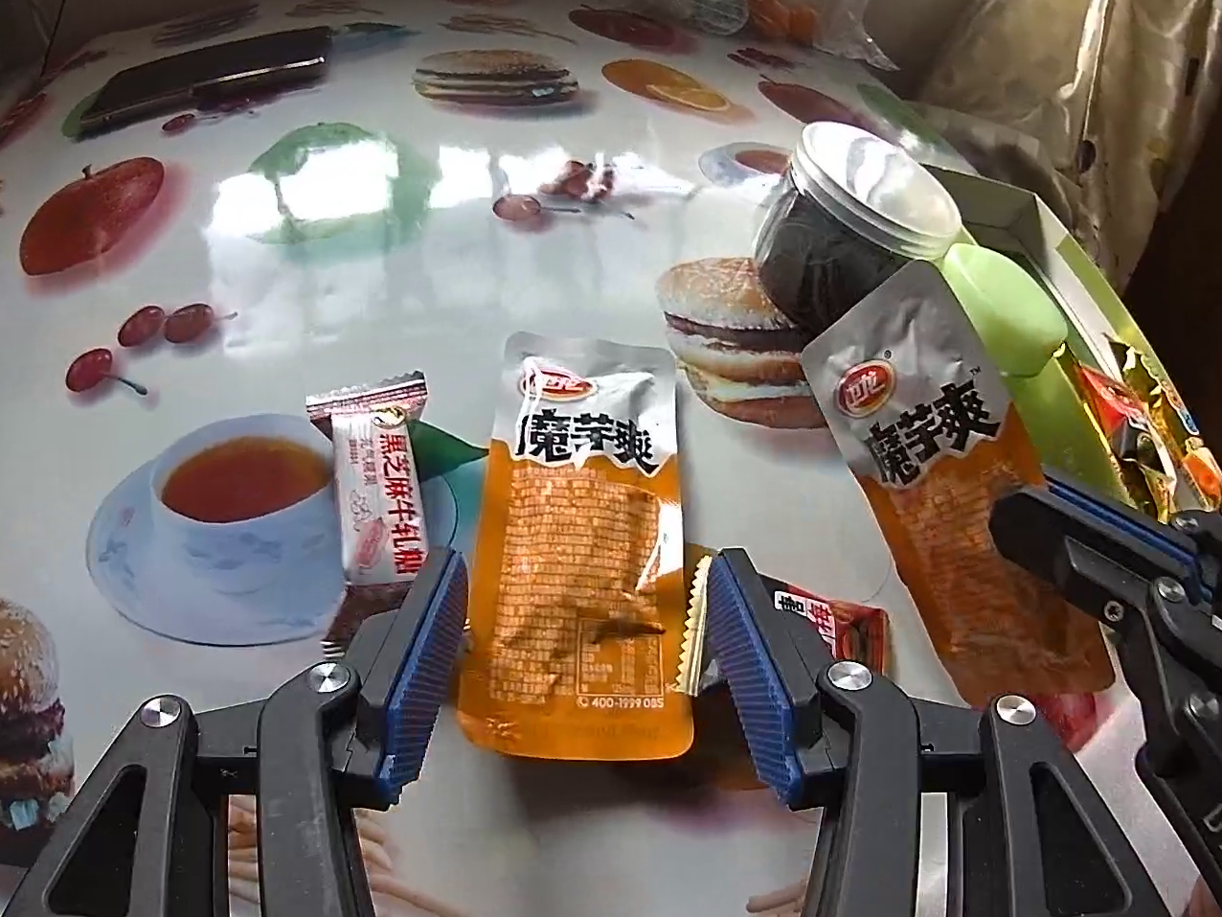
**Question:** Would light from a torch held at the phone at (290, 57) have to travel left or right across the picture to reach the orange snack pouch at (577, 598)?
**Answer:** right

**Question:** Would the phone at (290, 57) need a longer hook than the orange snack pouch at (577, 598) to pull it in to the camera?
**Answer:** yes

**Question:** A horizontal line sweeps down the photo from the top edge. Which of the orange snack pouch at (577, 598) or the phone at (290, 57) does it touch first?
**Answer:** the phone

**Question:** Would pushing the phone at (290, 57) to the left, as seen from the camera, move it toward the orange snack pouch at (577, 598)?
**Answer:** no

